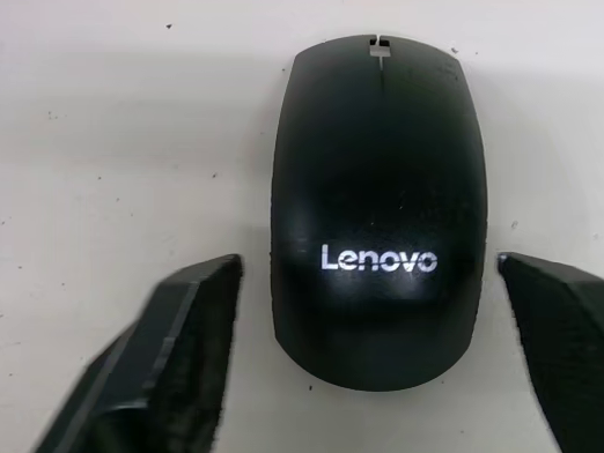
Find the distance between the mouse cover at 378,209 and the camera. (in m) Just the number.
0.099
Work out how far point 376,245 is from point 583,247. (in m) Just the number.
0.064
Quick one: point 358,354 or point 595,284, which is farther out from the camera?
point 358,354
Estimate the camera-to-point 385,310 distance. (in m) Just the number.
0.096
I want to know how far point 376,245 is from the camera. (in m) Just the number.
0.097
